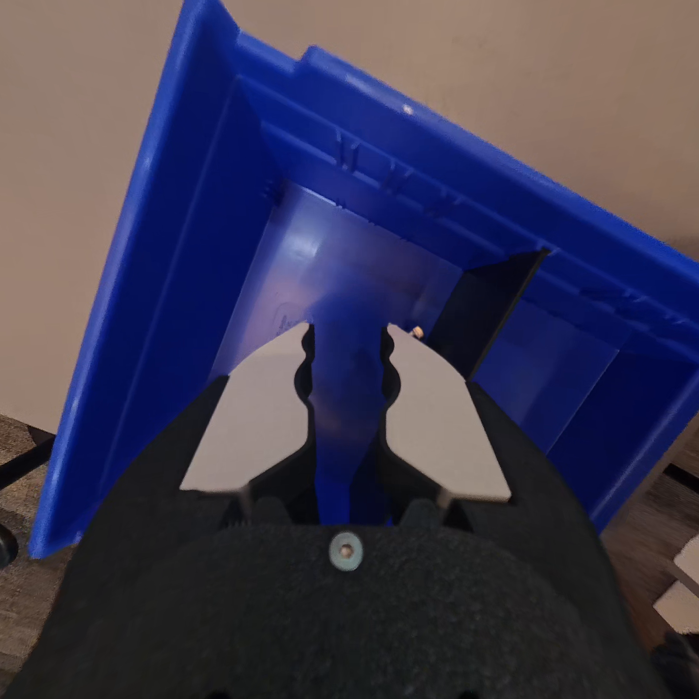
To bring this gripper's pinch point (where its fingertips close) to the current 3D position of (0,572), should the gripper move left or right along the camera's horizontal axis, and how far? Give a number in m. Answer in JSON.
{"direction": "left", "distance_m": 1.392}

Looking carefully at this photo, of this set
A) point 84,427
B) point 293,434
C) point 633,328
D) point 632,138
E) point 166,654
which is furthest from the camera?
point 632,138

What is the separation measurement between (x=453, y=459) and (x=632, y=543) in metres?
1.753

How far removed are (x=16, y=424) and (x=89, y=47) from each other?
142.1 cm

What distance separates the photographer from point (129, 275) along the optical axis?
10.2 centimetres

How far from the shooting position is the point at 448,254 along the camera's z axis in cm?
18.3

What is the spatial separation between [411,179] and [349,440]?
0.175 m

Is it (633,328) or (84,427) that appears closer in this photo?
(84,427)

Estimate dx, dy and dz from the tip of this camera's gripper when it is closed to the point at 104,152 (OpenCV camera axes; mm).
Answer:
(-148, -110, 35)

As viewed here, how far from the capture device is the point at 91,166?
0.590 ft

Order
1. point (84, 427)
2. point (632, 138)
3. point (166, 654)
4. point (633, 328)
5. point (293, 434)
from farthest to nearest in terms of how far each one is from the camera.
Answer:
point (632, 138) → point (633, 328) → point (84, 427) → point (293, 434) → point (166, 654)

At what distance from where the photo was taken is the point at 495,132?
0.181m

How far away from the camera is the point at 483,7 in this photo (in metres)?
0.166

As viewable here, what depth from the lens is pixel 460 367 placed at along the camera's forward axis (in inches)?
5.76

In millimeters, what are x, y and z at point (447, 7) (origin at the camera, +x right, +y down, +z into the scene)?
(56, -193, 166)

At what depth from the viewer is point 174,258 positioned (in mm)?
121

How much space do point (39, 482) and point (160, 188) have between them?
1.566 meters

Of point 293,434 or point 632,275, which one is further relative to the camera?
point 632,275

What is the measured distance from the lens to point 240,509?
63 millimetres

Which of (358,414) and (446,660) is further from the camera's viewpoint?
(358,414)

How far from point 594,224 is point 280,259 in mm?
158

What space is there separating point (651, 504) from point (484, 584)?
1.695m

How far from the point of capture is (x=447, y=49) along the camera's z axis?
0.170m

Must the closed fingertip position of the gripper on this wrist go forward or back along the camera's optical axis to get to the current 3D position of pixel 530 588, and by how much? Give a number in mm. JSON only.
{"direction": "back", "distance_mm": 98}

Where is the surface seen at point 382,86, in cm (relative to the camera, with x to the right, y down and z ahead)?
(1.0, -7.8, 8.7)

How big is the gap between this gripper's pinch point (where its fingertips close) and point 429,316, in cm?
8.2

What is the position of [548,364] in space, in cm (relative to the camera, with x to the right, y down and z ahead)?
(14.4, 1.1, 21.2)
